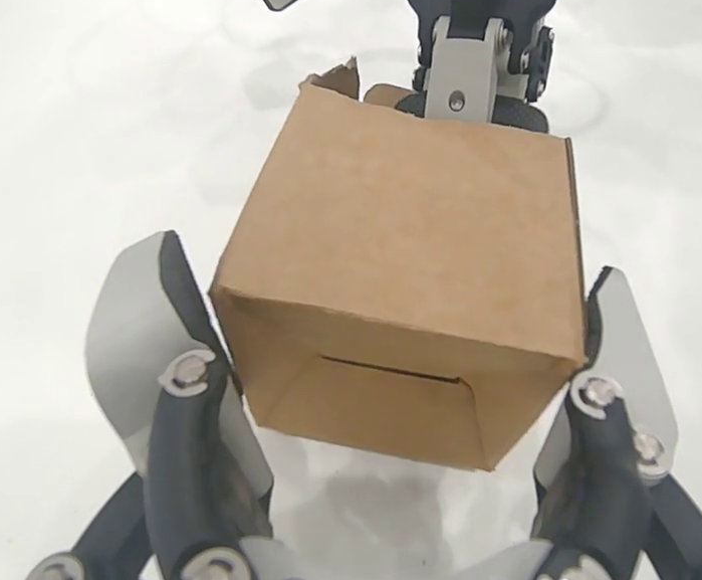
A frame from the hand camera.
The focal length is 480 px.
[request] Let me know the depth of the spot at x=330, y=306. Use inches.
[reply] 3.7in
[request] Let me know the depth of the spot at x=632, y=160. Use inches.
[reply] 9.6in
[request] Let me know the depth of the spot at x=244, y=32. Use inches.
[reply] 11.2in
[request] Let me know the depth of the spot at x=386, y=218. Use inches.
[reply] 4.2in
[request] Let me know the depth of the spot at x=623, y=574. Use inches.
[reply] 2.4in
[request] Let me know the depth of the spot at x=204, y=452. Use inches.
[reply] 3.1in
